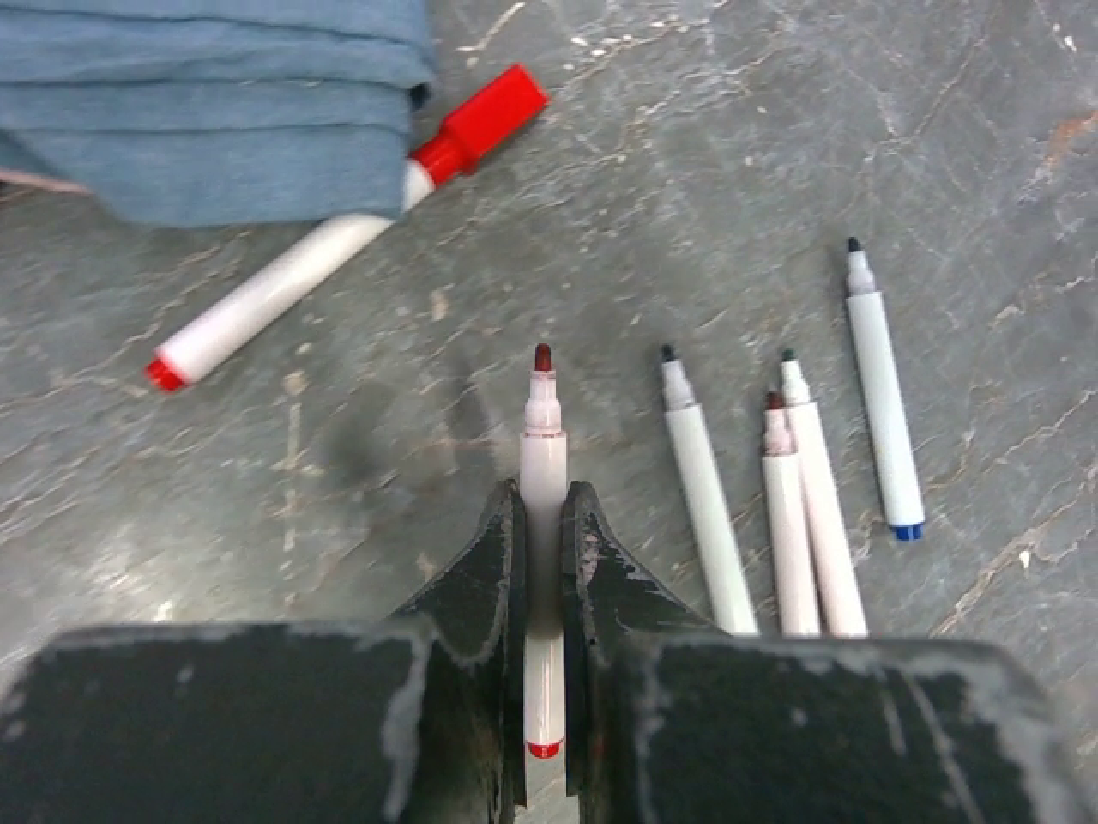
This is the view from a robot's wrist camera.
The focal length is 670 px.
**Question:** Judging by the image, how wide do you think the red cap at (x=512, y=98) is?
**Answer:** 1.1 cm

